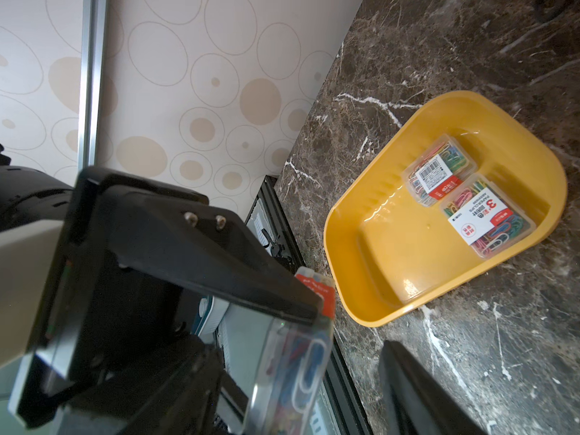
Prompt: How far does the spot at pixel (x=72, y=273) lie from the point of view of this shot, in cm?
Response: Maybe 9.6 cm.

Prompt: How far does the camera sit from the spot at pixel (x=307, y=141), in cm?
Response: That's 57.6 cm.

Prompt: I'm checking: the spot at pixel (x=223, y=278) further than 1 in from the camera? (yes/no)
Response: Yes.

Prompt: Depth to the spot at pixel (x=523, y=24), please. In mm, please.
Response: Depth: 243 mm.

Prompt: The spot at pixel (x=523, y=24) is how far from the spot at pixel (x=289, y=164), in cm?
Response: roughly 47.1 cm

